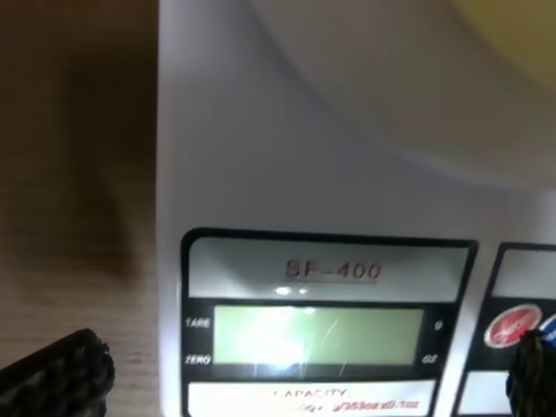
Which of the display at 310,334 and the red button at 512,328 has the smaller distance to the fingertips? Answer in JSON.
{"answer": "display"}

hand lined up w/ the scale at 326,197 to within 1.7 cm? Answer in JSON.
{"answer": false}

